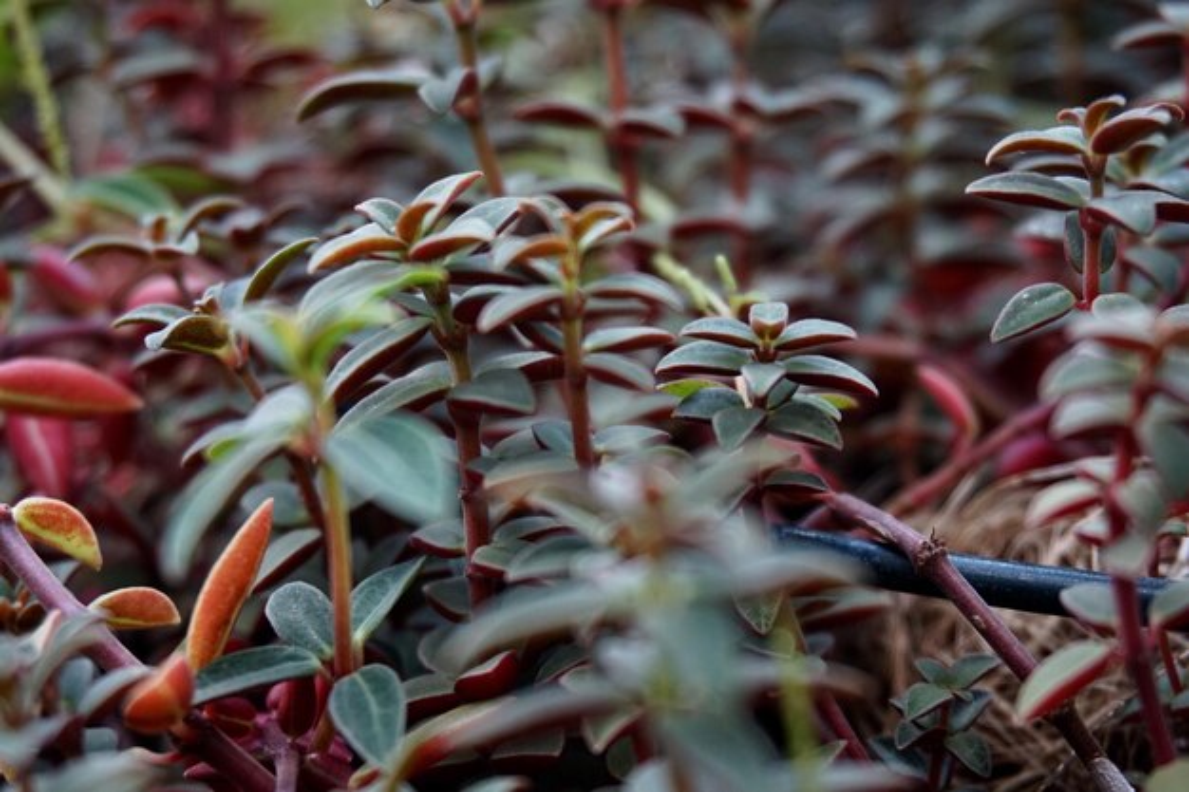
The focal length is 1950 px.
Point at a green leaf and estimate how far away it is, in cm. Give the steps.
Position in the image: (209, 502)
Opposite edges: (162, 570), (259, 437)
Size in pixels = sqrt((259 - 162)**2 + (570 - 437)**2) = 165 px
True size ~ 2.7 cm
Distance from the camera = focal length * true size / size in pixels = 1950 * 2.7 / 165 = 31.9 cm
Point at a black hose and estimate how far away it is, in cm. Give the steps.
Position in the image: (975, 568)
Opposite edges: (777, 538), (1150, 599)
Size in pixels = sqrt((1150 - 777)**2 + (599 - 538)**2) = 378 px
True size ~ 7.4 cm
Distance from the camera = focal length * true size / size in pixels = 1950 * 7.4 / 378 = 38.2 cm
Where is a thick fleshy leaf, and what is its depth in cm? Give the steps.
Position in the image: (226, 589)
Opposite edges: (190, 667), (268, 500)
Size in pixels = sqrt((268 - 190)**2 + (667 - 500)**2) = 184 px
True size ~ 3.5 cm
Distance from the camera = focal length * true size / size in pixels = 1950 * 3.5 / 184 = 37.1 cm
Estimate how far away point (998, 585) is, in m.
0.382
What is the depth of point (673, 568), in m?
0.299
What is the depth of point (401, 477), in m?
0.316
